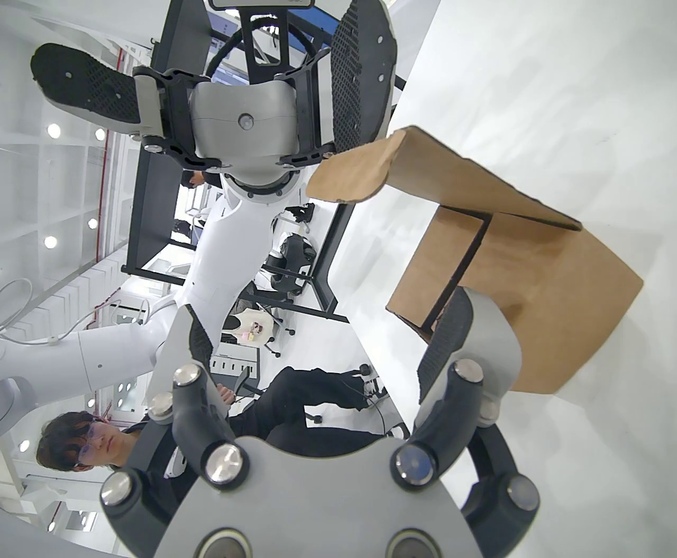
[INFO] the carton at (529, 279) camera distance: 11 cm
[INFO] straight-line distance the carton at (529, 279) to point (588, 355): 7 cm
[INFO] point (45, 188) observed depth: 348 cm
[INFO] camera depth of point (292, 408): 90 cm
[INFO] est. distance point (501, 286) to point (292, 408): 92 cm
[INFO] depth of point (292, 256): 210 cm
